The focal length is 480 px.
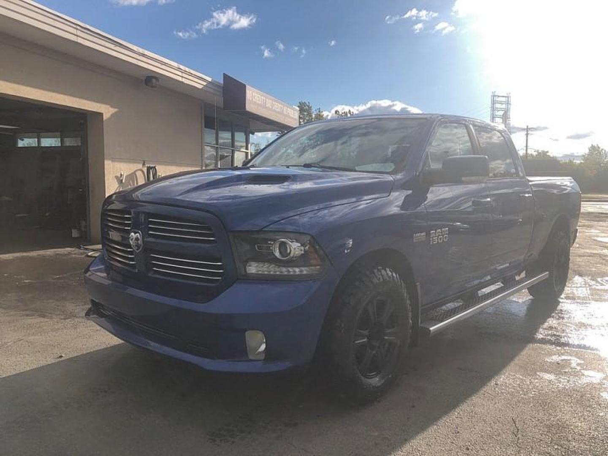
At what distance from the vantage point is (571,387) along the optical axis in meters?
3.55

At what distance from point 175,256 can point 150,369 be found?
4.34 feet

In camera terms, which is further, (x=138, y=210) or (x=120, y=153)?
(x=120, y=153)

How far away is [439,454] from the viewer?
265cm

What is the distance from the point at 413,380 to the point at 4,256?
8145 mm

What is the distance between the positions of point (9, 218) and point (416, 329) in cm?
1419

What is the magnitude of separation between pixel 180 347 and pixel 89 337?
217 centimetres

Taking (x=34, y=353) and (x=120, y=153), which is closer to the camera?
(x=34, y=353)

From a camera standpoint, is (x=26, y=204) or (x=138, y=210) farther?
(x=26, y=204)

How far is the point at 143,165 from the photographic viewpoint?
1140 cm

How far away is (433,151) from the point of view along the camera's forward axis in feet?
13.0

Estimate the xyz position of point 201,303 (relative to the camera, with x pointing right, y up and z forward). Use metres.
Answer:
(-0.56, -0.41, 2.64)

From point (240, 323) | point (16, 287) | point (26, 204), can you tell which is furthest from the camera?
point (26, 204)

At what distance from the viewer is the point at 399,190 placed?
3.38 meters

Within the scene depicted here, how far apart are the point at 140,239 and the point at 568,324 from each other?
4.55 metres

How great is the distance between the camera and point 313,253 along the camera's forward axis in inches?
105

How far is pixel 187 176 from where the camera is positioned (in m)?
3.43

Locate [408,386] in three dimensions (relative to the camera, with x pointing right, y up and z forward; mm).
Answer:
(765, -1161, 3527)

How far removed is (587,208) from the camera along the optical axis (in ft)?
88.3

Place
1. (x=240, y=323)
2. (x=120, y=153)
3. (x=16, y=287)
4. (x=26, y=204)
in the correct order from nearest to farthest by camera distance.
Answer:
(x=240, y=323), (x=16, y=287), (x=120, y=153), (x=26, y=204)

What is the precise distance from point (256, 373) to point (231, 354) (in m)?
0.17

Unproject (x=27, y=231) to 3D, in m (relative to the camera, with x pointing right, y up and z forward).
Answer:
(-7.48, -0.10, 13.04)

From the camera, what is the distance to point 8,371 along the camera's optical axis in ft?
12.1
